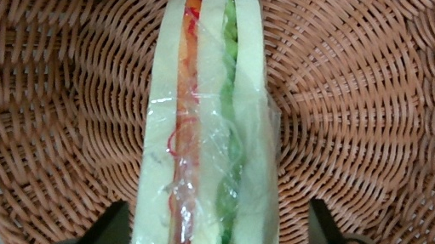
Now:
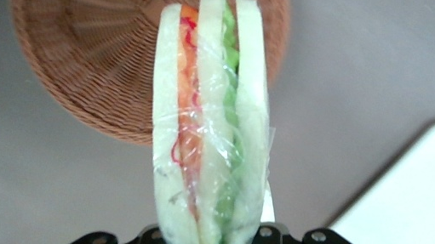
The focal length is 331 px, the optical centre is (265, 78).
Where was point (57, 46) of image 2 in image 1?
[41, 153]
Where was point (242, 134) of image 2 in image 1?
moved
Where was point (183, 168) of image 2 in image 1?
moved
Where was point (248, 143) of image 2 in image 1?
moved
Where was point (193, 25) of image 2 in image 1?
moved
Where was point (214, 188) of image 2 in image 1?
moved
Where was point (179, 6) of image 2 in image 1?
moved
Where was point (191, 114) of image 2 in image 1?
moved
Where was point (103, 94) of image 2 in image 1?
hidden
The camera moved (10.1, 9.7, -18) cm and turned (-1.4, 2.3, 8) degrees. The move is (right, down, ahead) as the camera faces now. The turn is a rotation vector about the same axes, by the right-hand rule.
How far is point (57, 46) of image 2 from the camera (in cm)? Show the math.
Match in image 1: (41, 153)
Lens distortion: small
Corrected for the turn = (41, 153) rotated by (1.4, -2.3, -8) degrees = (35, 178)
Parallax in y = 178 - 46 = 132 px
Pixels from centre = 178 - 78 = 100 px
Depth = (focal length * move down - pixels from centre * move ahead) / parallax = (331 * 9.7 - 100 * (-18)) / 132 = (3210.7 - (-1800)) / 132 = 5010.7 / 132 = 38.0 cm
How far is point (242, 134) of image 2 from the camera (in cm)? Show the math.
Match in image 1: it moved, so can't triangulate
Depth by eye: about 11.5 cm
